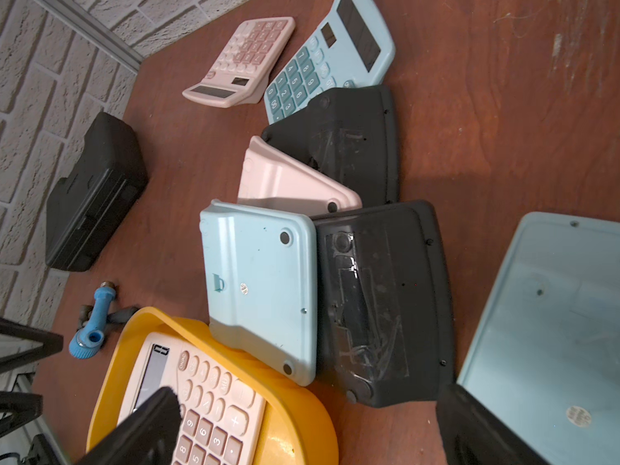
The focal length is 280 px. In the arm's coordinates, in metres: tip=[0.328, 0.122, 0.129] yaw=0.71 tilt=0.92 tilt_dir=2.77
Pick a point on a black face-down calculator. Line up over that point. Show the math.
Black face-down calculator: pixel (382, 301)
Going straight down, the gripper lands at: (389, 376)
Offset right in the image ≈ 0.003 m
Offset up in the image ≈ 0.039 m
Image right, in the arm's axes = (cos(yaw), sin(yaw)) = (cos(0.71), sin(0.71)) = (0.758, 0.652)
Image up, in the arm's axes = (-sin(yaw), cos(yaw)) = (-0.652, 0.758)
Move = offset right × image right + offset up × image up = 0.003 × (0.758, 0.652) + 0.039 × (-0.652, 0.758) = (-0.023, 0.032) m
New position = tip + move = (0.328, 0.122) + (-0.023, 0.032) = (0.305, 0.154) m
Distance to move = √((-0.023)² + 0.032²) = 0.039 m
Already lined up (within 0.02 m)? 0.039 ≥ 0.02, so no
